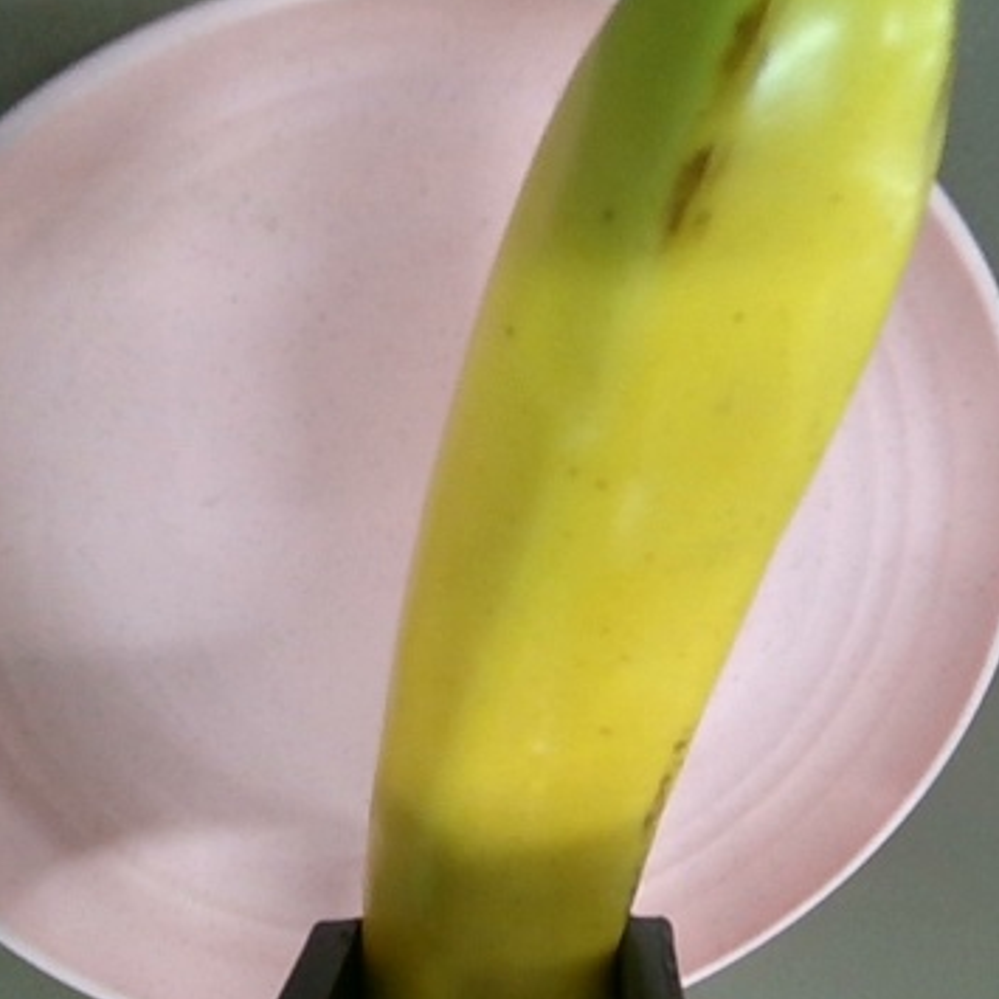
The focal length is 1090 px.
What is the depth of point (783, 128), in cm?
9.6
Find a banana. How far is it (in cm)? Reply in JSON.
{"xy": [727, 192], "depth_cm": 9.8}
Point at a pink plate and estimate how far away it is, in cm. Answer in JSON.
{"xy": [139, 375], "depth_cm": 16.8}
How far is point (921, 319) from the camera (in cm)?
17.7
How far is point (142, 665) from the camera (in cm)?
19.0
